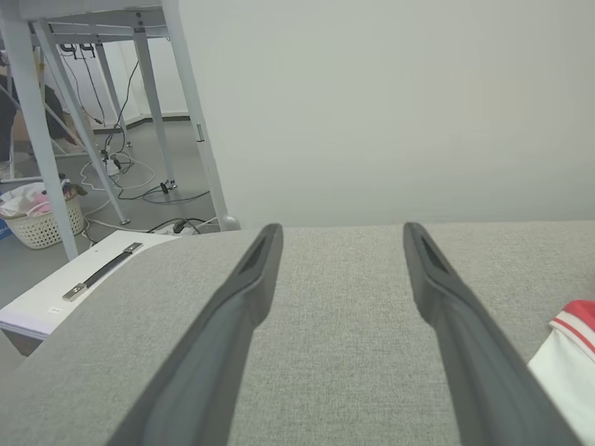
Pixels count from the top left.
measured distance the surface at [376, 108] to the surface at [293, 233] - 29 cm
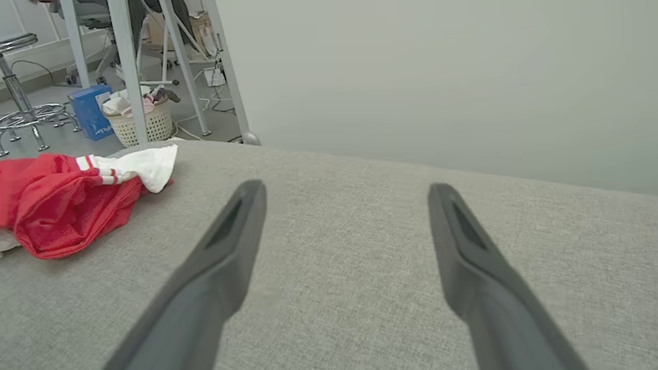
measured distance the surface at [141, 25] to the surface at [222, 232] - 265 cm
